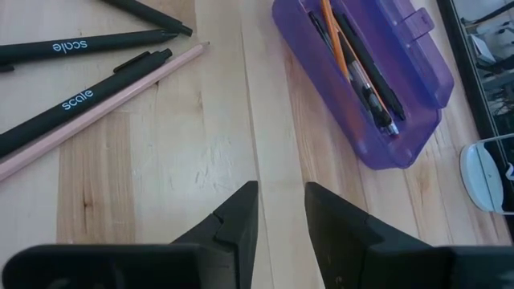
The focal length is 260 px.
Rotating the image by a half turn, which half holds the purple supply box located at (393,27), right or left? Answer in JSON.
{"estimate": "left"}
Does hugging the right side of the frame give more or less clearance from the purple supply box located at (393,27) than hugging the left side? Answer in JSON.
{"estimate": "less"}
